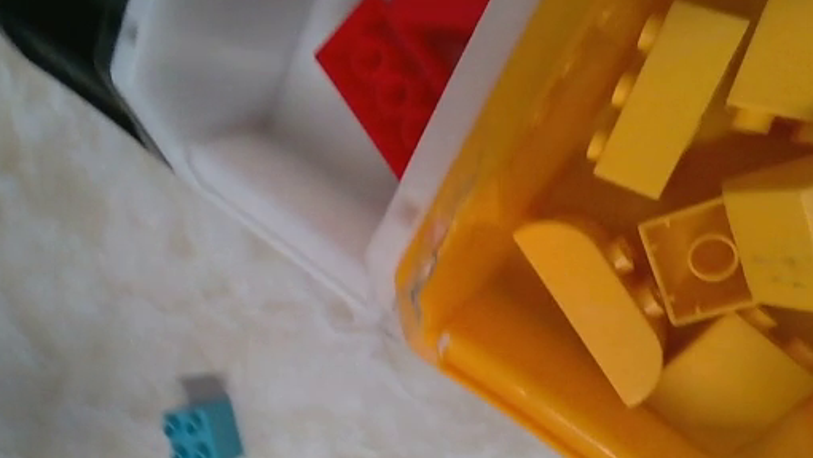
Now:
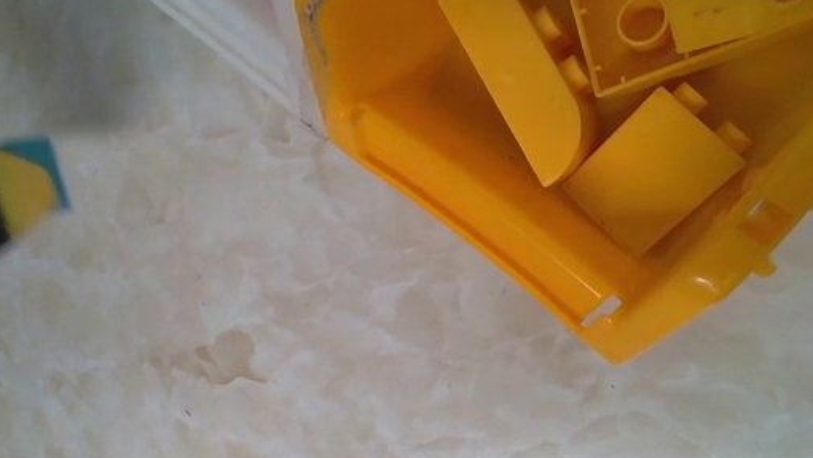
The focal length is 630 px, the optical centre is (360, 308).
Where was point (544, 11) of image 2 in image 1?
[615, 247]
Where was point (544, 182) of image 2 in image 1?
[628, 403]
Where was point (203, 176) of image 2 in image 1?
[265, 344]
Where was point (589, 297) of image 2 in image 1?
out of view
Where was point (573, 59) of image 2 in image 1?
[647, 290]
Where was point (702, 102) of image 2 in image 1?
[771, 324]
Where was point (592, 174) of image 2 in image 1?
[669, 386]
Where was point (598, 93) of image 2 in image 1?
[674, 321]
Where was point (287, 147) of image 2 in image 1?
[351, 324]
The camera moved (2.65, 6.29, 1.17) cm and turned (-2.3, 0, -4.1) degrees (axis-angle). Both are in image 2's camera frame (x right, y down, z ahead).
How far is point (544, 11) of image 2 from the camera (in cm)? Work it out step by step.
Same point in image 1: (615, 247)
Lens distortion: small
Corrected for the turn = (615, 247) rotated by (2.3, 0, 4.1) degrees = (621, 240)
Parallax in y = 240 - 11 = 229 px
Pixels from centre = 240 - 308 = -68 px
Depth = (focal length * move down - pixels from centre * move ahead) / parallax = (630 * 6.29 - (-68) * 1.17) / 229 = (3962.7 - (-79.56)) / 229 = 4042.26 / 229 = 17.7 cm
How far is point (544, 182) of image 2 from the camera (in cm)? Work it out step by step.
Same point in image 1: (628, 403)
Lens distortion: small
Corrected for the turn = (628, 403) rotated by (2.3, 0, 4.1) degrees = (620, 396)
Parallax in y = 396 - 182 = 214 px
Pixels from centre = 396 - 308 = 88 px
Depth = (focal length * move down - pixels from centre * move ahead) / parallax = (630 * 6.29 - 88 * 1.17) / 214 = (3962.7 - 102.96) / 214 = 3859.74 / 214 = 18.0 cm
